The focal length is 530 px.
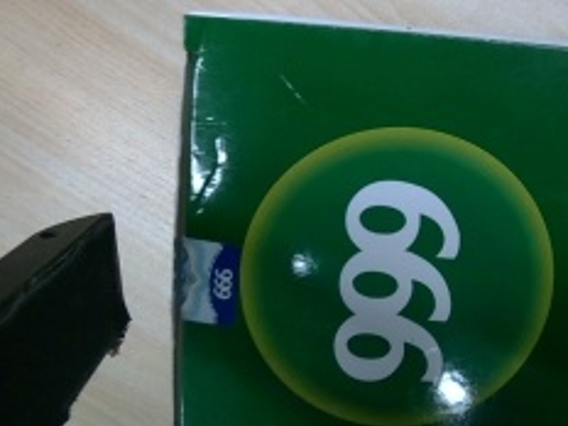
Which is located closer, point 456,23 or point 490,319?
point 490,319

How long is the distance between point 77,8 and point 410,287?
133 mm

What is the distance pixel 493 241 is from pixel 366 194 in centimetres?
2.3

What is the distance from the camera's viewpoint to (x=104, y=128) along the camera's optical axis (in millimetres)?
170

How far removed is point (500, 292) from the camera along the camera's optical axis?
0.089 meters

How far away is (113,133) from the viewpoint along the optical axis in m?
0.170

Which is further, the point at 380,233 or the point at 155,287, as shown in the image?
the point at 155,287

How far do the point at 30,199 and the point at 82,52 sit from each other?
5.0cm

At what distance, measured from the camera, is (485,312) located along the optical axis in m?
0.090

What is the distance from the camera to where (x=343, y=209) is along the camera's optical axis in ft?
0.292

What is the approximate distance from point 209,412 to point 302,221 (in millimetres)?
40

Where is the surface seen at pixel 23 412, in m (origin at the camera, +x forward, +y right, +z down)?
(0.070, -0.032, 0.025)

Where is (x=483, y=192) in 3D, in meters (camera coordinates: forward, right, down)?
(0.085, 0.033, -0.003)

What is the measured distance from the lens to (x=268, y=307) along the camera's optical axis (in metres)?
0.094

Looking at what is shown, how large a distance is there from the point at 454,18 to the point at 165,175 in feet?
0.329

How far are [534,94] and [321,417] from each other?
67mm

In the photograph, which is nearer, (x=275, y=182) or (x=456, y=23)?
(x=275, y=182)

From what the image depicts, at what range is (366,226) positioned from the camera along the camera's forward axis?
0.089 metres

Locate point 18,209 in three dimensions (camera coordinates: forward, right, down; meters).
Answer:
(0.179, -0.085, -0.001)

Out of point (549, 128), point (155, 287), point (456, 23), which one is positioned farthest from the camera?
point (155, 287)

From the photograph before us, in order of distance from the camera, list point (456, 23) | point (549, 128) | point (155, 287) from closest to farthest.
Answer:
point (549, 128)
point (456, 23)
point (155, 287)

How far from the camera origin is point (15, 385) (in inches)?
2.68

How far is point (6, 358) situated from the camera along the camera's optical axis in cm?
6.6
